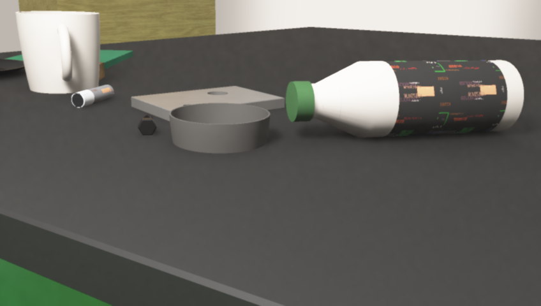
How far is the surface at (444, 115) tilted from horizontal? 73 deg.
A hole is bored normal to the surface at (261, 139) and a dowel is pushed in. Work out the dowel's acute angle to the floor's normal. 83 deg.
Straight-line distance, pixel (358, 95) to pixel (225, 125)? 10.0 cm.
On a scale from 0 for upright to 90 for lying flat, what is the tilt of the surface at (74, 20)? 1 deg.
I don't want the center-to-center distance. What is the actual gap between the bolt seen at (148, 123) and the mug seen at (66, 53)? 14.4 cm.
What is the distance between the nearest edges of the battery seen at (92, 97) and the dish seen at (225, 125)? 13.0 cm.
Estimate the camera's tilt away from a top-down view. 73 deg.
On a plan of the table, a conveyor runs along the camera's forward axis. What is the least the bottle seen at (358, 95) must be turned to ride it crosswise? 15 deg.
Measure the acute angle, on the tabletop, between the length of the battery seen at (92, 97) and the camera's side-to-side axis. 74 deg.
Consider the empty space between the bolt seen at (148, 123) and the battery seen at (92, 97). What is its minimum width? 9.5 cm.
